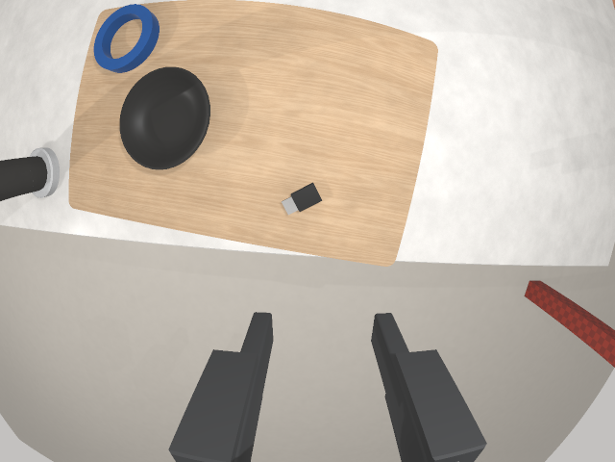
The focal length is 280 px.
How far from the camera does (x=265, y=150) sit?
36.4cm

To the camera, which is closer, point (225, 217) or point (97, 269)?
point (225, 217)

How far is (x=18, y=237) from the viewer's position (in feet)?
3.926

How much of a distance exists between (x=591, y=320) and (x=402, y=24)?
1567 millimetres

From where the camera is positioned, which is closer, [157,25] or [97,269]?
[157,25]

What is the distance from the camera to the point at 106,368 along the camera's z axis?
1.452 m

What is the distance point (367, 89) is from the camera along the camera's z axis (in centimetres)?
34.6

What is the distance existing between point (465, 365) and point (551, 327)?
2.659 ft

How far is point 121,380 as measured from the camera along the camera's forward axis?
1.479 m

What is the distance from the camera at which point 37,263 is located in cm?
124.6

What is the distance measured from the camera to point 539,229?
40.6 cm

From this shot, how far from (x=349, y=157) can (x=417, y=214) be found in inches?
5.12

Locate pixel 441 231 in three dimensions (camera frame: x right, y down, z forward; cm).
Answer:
(20.4, 0.1, 40.1)

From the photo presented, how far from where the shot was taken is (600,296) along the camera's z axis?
4.800 feet

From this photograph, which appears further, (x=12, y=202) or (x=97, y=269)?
(x=97, y=269)

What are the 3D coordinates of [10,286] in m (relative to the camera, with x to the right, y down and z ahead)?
(-2.284, 0.424, 1.289)

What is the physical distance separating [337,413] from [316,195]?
5.595ft
